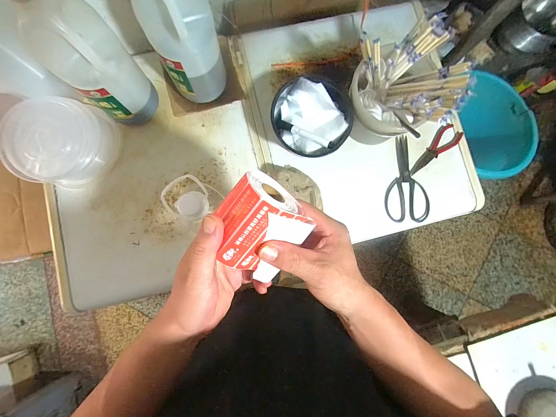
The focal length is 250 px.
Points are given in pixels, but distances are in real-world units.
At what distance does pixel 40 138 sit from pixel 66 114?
0.234 ft

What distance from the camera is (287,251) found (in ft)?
0.779

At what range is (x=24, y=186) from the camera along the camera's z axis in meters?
0.854

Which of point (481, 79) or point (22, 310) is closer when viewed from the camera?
point (481, 79)

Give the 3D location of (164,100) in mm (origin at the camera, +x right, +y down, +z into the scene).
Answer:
(-258, -247, 572)

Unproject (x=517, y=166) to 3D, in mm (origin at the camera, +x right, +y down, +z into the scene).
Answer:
(749, -132, 781)

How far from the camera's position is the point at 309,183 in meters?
0.576

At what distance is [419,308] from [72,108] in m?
1.592

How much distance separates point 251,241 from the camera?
8.93 inches

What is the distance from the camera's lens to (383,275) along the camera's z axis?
4.472 ft

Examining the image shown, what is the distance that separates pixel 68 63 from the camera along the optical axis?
0.374 metres

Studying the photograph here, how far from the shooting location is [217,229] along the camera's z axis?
0.715 ft

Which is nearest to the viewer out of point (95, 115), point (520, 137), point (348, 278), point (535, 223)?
point (348, 278)

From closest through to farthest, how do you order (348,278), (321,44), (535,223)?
1. (348,278)
2. (321,44)
3. (535,223)

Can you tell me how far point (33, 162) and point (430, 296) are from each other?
64.48 inches

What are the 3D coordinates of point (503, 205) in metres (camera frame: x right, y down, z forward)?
(1.223, -0.016, 1.356)

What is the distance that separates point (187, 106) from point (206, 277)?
476 mm

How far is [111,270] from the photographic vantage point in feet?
1.758

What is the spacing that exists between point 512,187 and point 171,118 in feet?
5.584

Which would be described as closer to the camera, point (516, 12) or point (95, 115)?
point (95, 115)

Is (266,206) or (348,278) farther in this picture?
(348,278)

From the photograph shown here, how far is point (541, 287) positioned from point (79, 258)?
194.1 centimetres

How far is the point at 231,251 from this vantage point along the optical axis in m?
0.230
